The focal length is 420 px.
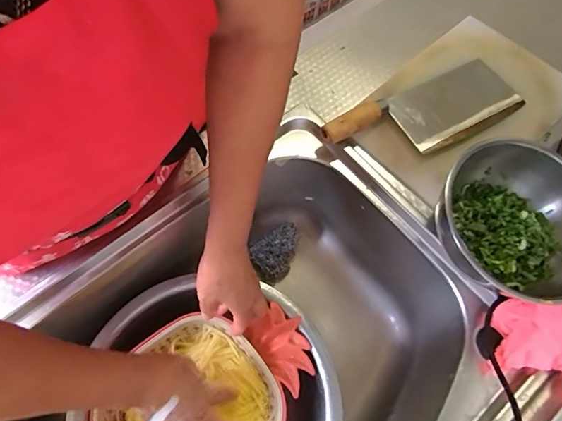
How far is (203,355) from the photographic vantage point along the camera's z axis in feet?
1.867

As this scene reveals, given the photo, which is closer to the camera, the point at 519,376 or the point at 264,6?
the point at 264,6

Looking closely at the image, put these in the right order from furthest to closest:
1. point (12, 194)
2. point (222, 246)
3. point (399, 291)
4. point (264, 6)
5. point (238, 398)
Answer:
point (399, 291), point (238, 398), point (222, 246), point (264, 6), point (12, 194)

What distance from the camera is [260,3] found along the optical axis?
0.928 feet

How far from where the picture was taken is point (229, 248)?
43.1cm

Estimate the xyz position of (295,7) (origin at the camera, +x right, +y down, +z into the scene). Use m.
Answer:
(0.010, -0.146, 0.295)

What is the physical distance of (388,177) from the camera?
1.748 feet

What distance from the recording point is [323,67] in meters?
0.606

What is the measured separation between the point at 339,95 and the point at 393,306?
0.313 meters

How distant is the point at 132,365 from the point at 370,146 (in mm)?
378

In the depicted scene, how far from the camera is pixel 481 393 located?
45.2 centimetres

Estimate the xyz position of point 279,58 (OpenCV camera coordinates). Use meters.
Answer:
(-0.001, -0.119, 0.321)

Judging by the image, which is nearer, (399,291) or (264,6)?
(264,6)

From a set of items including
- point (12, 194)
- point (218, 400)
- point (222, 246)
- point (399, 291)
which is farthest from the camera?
point (399, 291)

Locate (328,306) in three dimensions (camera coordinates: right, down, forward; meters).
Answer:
(0.074, 0.150, 0.661)

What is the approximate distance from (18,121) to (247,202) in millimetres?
244

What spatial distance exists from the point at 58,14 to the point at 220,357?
49.0cm

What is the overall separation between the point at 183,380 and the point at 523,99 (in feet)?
1.854

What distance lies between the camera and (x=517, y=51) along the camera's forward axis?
0.609 meters

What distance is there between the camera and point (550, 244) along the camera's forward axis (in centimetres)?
48.0

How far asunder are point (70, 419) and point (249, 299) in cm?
25.6

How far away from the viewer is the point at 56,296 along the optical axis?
0.461 meters

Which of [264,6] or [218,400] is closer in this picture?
[264,6]
